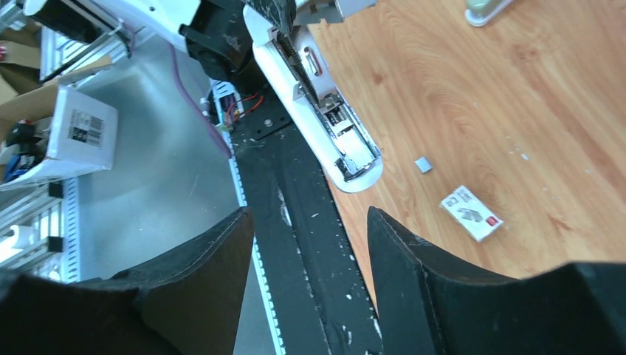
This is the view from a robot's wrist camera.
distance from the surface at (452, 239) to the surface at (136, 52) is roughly 69 centimeters
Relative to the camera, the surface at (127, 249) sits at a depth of 52 centimeters.
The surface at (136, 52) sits 66 centimeters from the camera.
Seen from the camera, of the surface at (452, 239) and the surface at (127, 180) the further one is the surface at (127, 180).
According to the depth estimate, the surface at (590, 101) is 33 centimeters from the camera.
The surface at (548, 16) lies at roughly 36 centimeters from the camera.
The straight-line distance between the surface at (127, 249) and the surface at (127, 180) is 12 centimeters.
